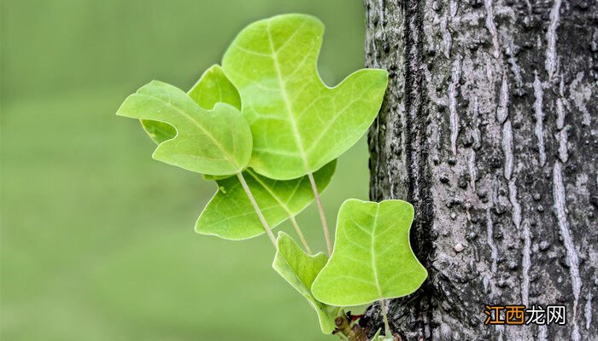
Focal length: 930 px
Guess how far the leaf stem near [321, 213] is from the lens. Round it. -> Around 44 cm
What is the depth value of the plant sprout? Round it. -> Around 45 cm
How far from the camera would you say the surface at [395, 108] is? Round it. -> Around 44 cm
